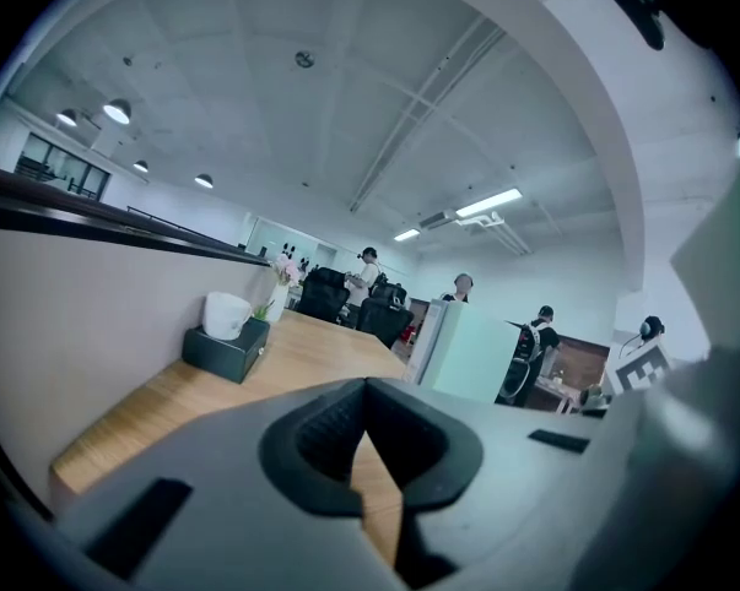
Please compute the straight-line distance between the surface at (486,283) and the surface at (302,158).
~5.14 m
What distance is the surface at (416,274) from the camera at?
~5.87 m
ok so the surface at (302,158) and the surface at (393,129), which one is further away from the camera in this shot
the surface at (302,158)
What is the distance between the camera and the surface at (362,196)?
~4.45 m
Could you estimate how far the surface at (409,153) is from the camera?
~2.50 m
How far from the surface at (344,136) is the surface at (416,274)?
~4.33 m
